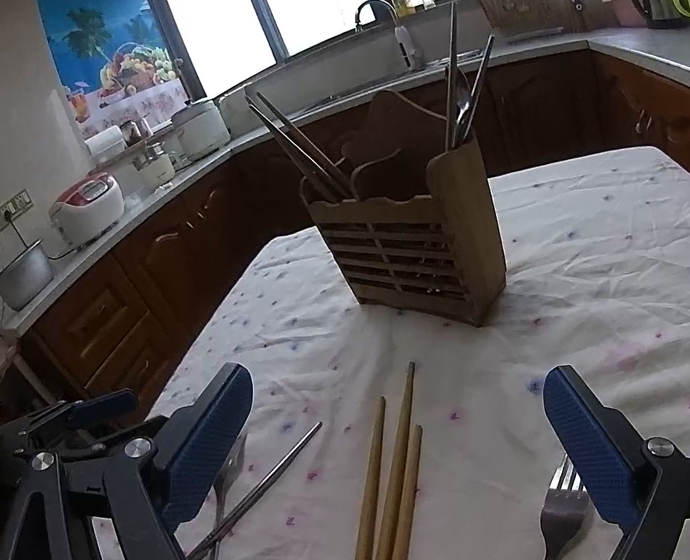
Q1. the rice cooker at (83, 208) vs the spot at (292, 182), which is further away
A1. the spot at (292, 182)

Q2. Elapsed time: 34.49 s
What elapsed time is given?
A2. 34.49 s

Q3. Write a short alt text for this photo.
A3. A gripper's view of a kitchen table with a wooden utensil holder, chopsticks and forks on a white cloth.

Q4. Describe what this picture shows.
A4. Two dark gripper jaws frame a cloth-covered table with loose chopsticks, forks and a slatted utensil holder, with wooden cabinets, a counter with appliances and a window behind.

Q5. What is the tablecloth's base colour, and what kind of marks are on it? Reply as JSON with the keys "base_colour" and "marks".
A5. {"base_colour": "white", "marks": "small scattered pink and blue spots"}

